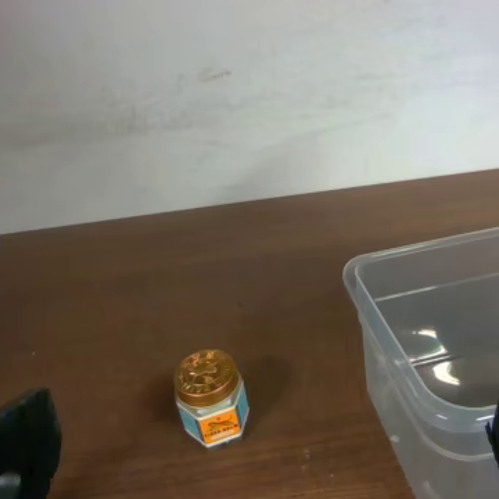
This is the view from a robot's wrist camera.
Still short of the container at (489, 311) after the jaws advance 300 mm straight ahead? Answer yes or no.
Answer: no
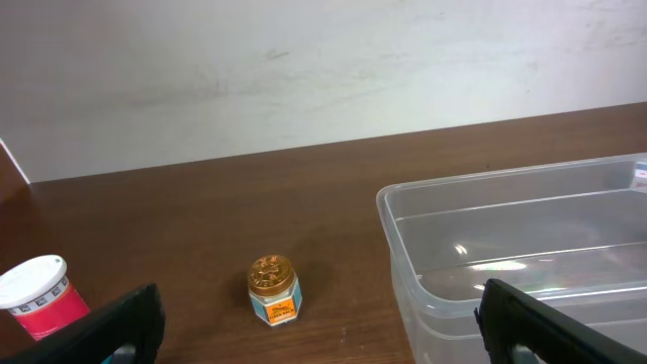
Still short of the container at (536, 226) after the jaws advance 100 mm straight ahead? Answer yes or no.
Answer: yes
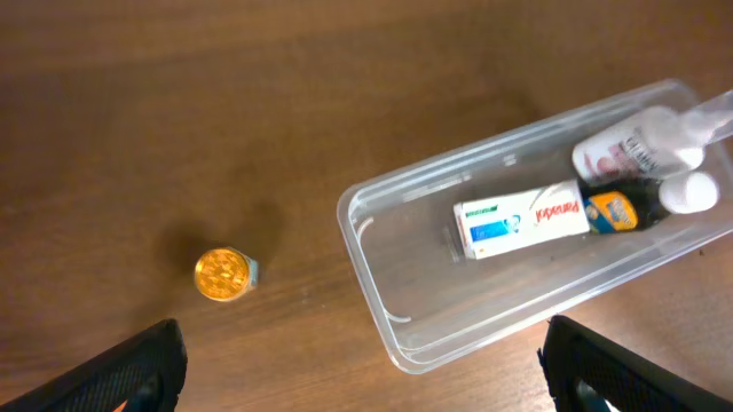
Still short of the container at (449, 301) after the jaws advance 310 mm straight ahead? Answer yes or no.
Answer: no
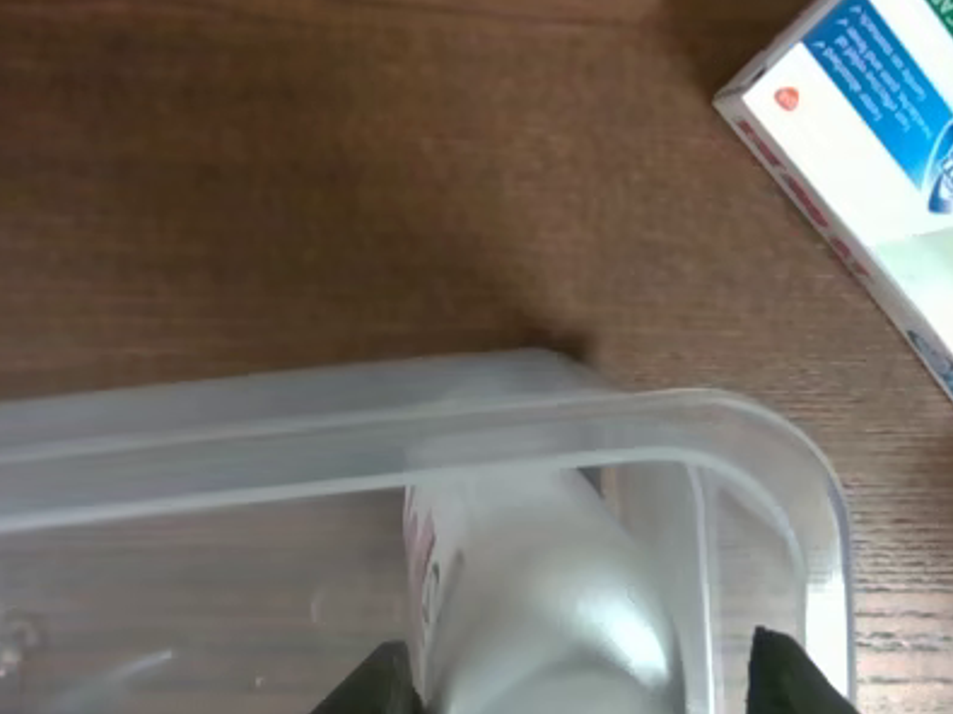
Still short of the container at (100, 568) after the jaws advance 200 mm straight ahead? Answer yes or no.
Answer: no
